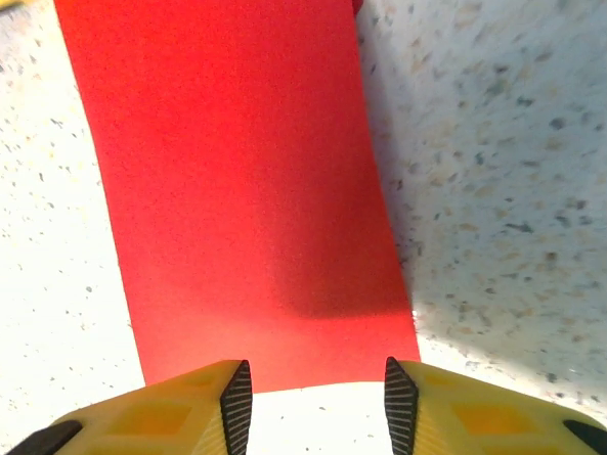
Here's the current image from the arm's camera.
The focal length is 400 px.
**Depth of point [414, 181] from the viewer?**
9.5 cm

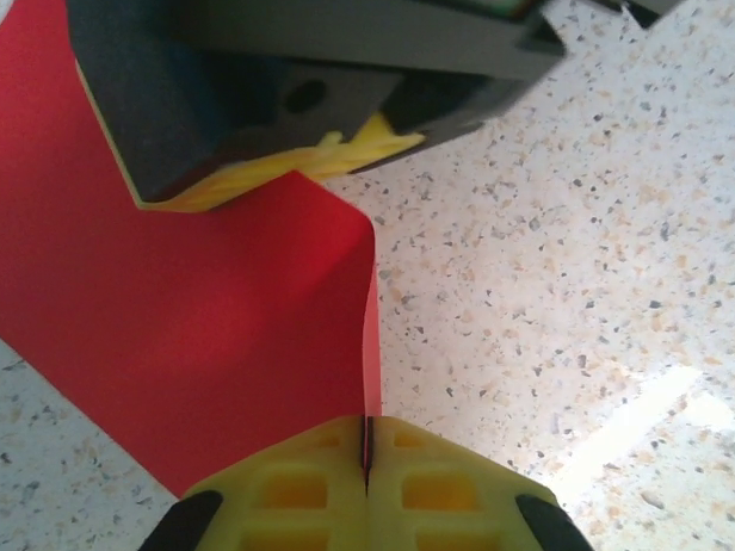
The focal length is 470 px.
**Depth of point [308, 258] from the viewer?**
12.4 cm

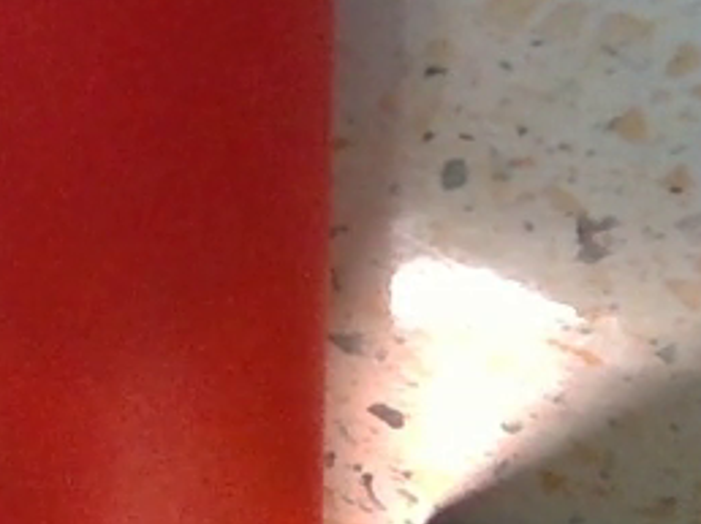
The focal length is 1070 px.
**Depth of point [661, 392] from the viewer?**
8.0 cm

